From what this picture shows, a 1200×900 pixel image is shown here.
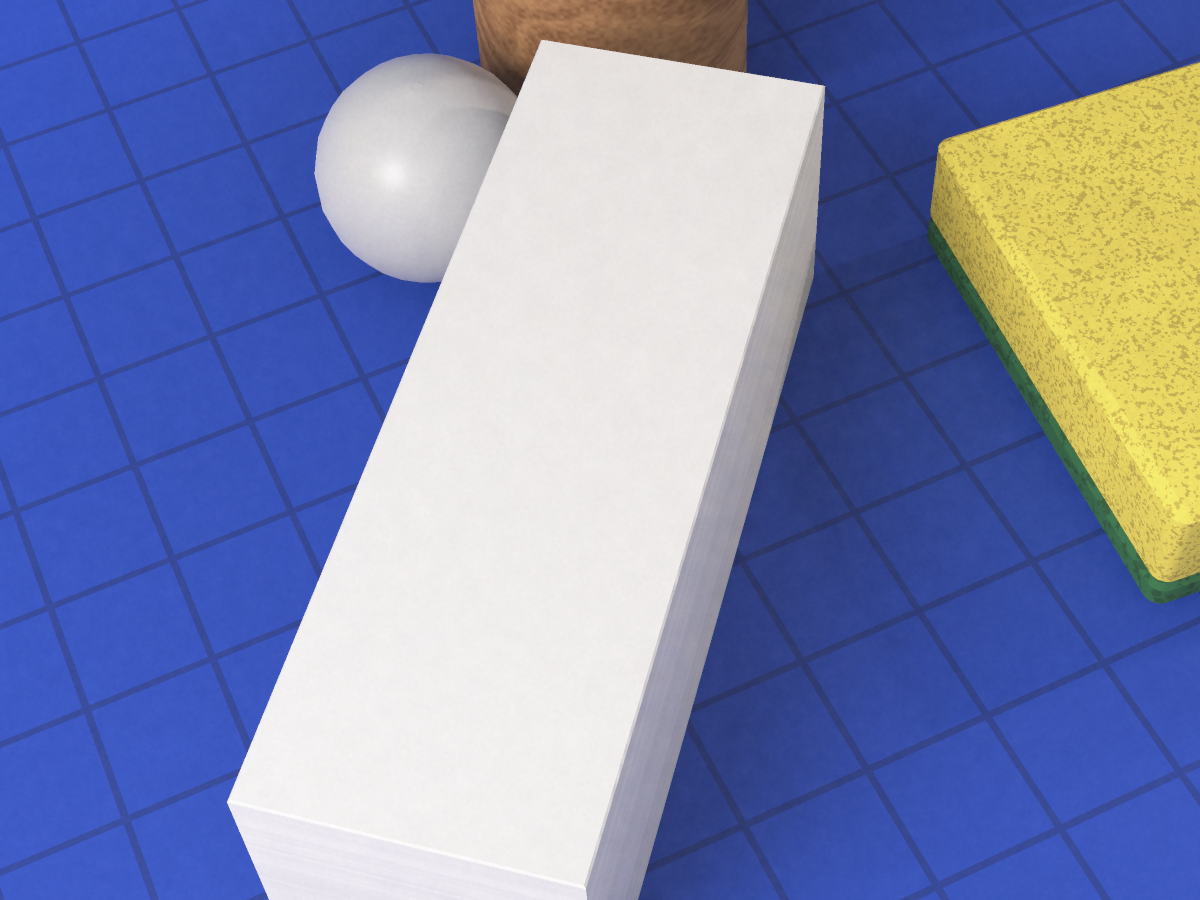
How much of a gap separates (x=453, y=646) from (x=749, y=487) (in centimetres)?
8.6

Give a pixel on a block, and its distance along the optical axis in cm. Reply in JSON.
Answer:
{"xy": [549, 501], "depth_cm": 31.1}

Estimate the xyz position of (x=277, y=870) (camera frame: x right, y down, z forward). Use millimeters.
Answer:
(-47, 61, 301)

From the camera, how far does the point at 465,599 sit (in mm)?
302

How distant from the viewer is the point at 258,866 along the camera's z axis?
11.89 inches

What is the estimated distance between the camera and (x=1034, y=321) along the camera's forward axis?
365 mm

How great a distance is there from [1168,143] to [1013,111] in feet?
0.165

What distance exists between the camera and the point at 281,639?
0.359 metres

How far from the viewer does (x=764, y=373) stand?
355 mm

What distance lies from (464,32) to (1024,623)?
18.0 cm

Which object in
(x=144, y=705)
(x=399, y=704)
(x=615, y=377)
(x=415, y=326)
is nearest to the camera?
(x=399, y=704)

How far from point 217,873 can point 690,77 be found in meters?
0.156

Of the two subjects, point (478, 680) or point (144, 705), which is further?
point (144, 705)

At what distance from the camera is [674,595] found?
0.302 metres

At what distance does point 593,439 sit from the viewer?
317mm

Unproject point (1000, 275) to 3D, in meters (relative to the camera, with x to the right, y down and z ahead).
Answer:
(0.072, -0.031, 0.373)

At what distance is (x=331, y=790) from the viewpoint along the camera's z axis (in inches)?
11.22

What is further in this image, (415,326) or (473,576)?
(415,326)
